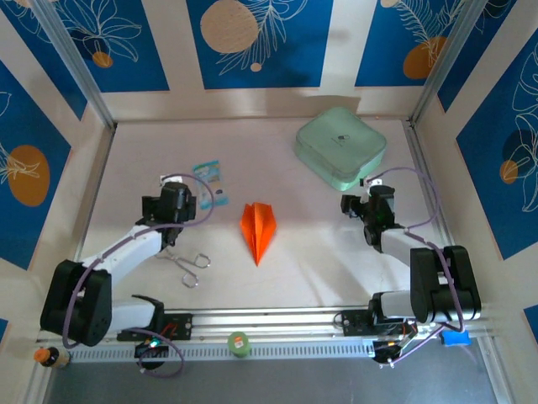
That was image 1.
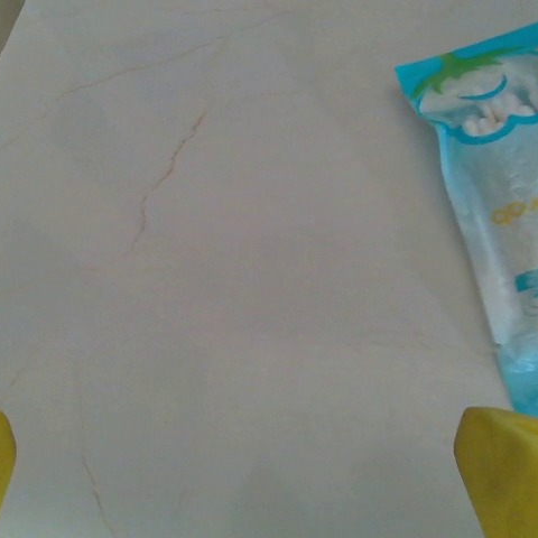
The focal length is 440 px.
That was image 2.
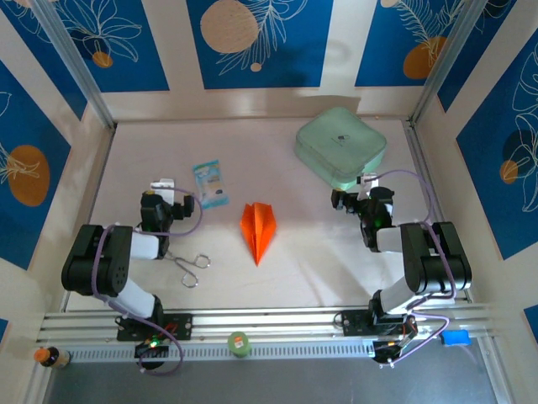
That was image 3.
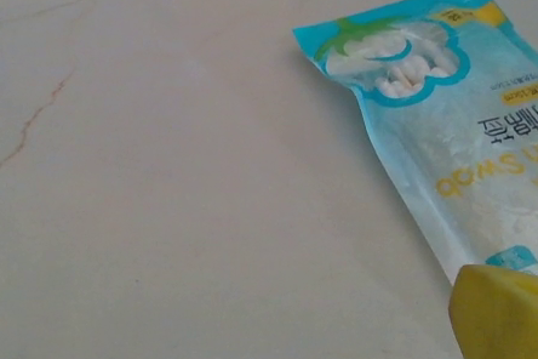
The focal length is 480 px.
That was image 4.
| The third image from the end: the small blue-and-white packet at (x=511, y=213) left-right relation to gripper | right |
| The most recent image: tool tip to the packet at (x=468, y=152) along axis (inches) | 3 |
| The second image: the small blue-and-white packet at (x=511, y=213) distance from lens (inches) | 7 |
